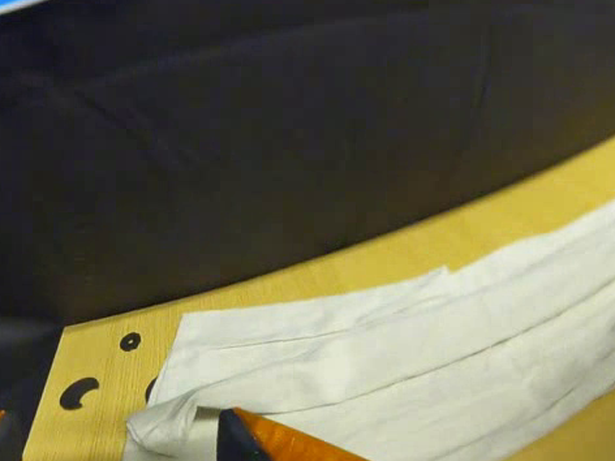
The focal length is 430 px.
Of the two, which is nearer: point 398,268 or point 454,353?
point 454,353

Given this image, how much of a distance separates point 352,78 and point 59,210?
10.20 inches

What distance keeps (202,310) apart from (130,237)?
0.127 metres

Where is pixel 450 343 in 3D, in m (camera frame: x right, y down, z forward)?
(0.127, 0.099, 0.324)

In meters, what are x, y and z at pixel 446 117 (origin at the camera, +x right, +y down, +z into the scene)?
(0.143, -0.114, 0.375)

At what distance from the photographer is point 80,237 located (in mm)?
309

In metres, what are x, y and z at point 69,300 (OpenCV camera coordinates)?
(-0.230, 0.082, 0.357)

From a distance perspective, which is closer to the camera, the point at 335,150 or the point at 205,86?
the point at 205,86

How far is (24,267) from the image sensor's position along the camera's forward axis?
304mm

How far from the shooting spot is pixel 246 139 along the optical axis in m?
0.307

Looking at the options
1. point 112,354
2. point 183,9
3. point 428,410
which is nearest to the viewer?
point 183,9

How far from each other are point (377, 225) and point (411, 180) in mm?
67

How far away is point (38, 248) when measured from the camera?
297 millimetres

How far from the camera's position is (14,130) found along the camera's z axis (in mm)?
215

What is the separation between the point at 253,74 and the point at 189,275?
0.747 feet

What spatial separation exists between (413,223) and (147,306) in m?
0.315

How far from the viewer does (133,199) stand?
0.304m

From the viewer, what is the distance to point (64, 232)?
29.7 centimetres

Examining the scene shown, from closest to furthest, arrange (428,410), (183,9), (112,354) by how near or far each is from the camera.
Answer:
(183,9) → (428,410) → (112,354)

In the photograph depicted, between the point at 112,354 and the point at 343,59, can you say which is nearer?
the point at 343,59

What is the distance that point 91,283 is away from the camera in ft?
1.151

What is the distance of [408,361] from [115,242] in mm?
272

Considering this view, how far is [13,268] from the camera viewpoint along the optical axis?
0.299 meters
